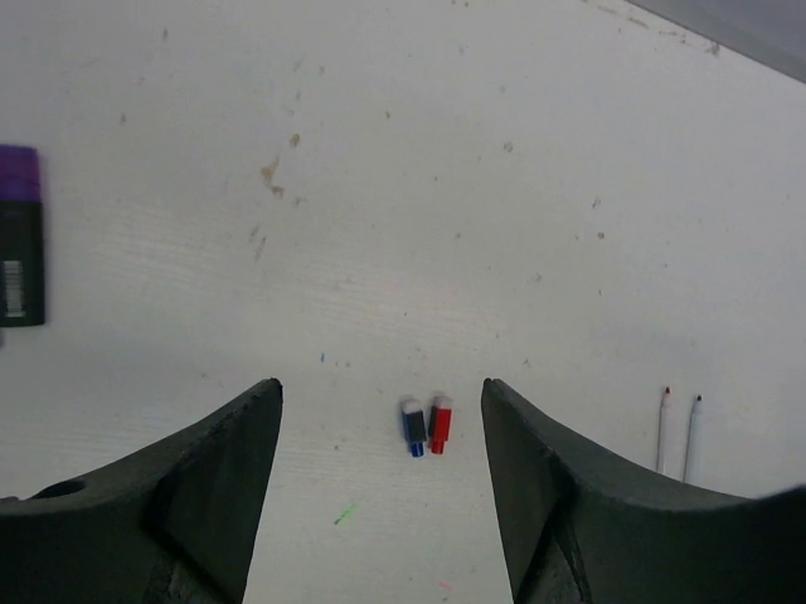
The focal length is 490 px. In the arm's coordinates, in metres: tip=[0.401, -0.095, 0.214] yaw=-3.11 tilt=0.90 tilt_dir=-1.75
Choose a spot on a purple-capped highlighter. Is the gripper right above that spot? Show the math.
Purple-capped highlighter: pixel (19, 240)
Going straight down, the gripper lands at: (319, 350)
Offset right in the picture: about -0.173 m
Offset up in the picture: about 0.064 m
Picture right, in the arm's axes = (cos(yaw), sin(yaw)) = (cos(-3.11), sin(-3.11)) = (-1.000, -0.032)
Picture up, in the arm's axes = (-sin(yaw), cos(yaw)) = (0.032, -1.000)
Move = offset right * picture right + offset up * picture up = -0.173 * (-1.000, -0.032) + 0.064 * (0.032, -1.000) = (0.175, -0.058) m
Target = tip + move = (0.401, -0.095) + (0.175, -0.058) = (0.576, -0.153) m
Length of the move = sqrt(0.175^2 + (-0.058)^2) = 0.184 m
Lined up (within 0.02 m)? 0.184 >= 0.02, so no
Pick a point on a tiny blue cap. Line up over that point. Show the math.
Tiny blue cap: pixel (414, 427)
Going straight down, the gripper lands at: (319, 350)
Offset right in the picture: about 0.066 m
Offset up in the picture: about -0.054 m
Picture right, in the arm's axes = (cos(yaw), sin(yaw)) = (cos(-3.11), sin(-3.11)) = (-1.000, -0.032)
Picture up, in the arm's axes = (-sin(yaw), cos(yaw)) = (0.032, -1.000)
Move = offset right * picture right + offset up * picture up = 0.066 * (-1.000, -0.032) + (-0.054) * (0.032, -1.000) = (-0.068, 0.052) m
Target = tip + move = (0.401, -0.095) + (-0.068, 0.052) = (0.333, -0.043) m
Length of the move = sqrt((-0.068)^2 + 0.052^2) = 0.086 m
Lined up before moving (within 0.02 m)? 0.086 >= 0.02, so no
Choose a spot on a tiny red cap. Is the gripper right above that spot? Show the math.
Tiny red cap: pixel (440, 424)
Going straight down, the gripper lands at: (319, 350)
Offset right in the picture: about 0.084 m
Offset up in the picture: about -0.053 m
Picture right, in the arm's axes = (cos(yaw), sin(yaw)) = (cos(-3.11), sin(-3.11)) = (-1.000, -0.032)
Picture up, in the arm's axes = (-sin(yaw), cos(yaw)) = (0.032, -1.000)
Move = offset right * picture right + offset up * picture up = 0.084 * (-1.000, -0.032) + (-0.053) * (0.032, -1.000) = (-0.086, 0.050) m
Target = tip + move = (0.401, -0.095) + (-0.086, 0.050) = (0.315, -0.045) m
Length of the move = sqrt((-0.086)^2 + 0.050^2) = 0.099 m
Lined up (within 0.02 m)? 0.099 >= 0.02, so no
